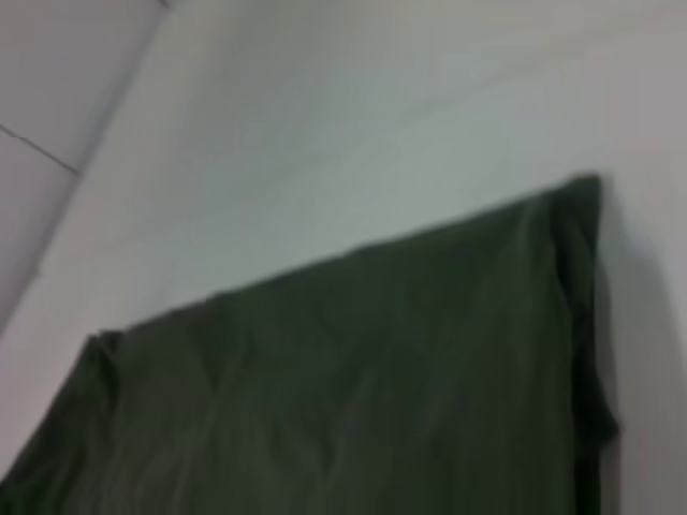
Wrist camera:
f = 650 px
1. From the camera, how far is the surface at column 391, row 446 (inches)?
Maybe 13.5 in.
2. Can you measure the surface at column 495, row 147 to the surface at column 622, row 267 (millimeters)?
Close to 140 mm.
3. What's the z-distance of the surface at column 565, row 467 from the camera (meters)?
0.282 m, roughly.
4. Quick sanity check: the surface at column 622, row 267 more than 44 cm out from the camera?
No
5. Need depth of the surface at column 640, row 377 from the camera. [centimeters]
Roughly 28.6 cm from the viewpoint.
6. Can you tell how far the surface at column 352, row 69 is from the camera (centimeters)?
Roughly 63.5 cm from the viewpoint.
